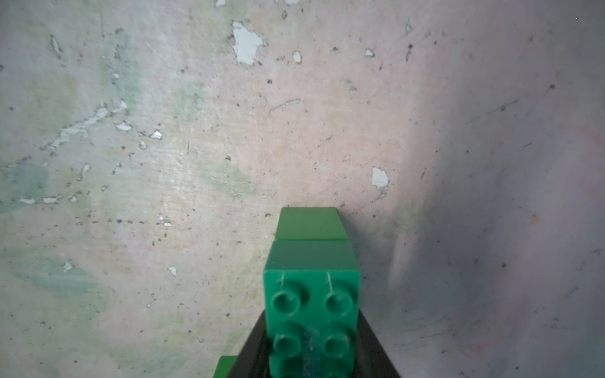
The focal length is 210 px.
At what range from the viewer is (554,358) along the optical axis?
16.4cm

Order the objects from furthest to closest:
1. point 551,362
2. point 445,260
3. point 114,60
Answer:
point 551,362
point 445,260
point 114,60

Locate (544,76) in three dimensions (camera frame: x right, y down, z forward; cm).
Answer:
(12.7, -5.9, 11.3)

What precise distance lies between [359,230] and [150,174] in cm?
12.4

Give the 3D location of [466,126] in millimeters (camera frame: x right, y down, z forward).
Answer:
(89, -35, 118)

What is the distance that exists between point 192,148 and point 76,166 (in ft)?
0.210

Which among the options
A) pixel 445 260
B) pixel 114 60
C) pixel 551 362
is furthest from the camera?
pixel 551 362

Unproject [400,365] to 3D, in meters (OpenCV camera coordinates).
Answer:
(0.071, 0.120, 0.160)

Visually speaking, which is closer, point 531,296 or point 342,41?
point 342,41

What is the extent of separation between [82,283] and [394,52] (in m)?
0.222

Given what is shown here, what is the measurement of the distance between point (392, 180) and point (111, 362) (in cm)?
22.4

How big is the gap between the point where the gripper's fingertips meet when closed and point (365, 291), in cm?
6.2

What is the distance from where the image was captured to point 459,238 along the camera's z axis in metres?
0.135

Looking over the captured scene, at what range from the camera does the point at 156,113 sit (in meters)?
0.110

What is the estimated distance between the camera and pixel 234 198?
12.3 centimetres

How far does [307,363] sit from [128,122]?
0.135 meters

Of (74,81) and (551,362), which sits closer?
(74,81)

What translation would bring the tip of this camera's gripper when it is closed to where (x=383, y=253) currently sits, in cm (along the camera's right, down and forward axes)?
(4.9, -1.6, 4.1)

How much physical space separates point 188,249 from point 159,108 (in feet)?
0.250

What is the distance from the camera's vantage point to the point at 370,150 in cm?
11.9

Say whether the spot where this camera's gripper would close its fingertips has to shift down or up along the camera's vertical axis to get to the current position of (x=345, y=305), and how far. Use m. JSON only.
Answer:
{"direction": "up", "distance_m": 0.017}

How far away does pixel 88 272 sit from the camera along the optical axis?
132mm

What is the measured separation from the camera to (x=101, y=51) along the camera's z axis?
0.336 feet

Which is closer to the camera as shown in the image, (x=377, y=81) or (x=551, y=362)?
(x=377, y=81)

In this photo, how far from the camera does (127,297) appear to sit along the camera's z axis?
137 millimetres

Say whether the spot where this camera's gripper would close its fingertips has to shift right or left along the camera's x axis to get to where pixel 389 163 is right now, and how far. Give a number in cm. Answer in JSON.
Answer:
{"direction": "right", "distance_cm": 4.8}

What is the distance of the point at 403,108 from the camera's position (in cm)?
11.4
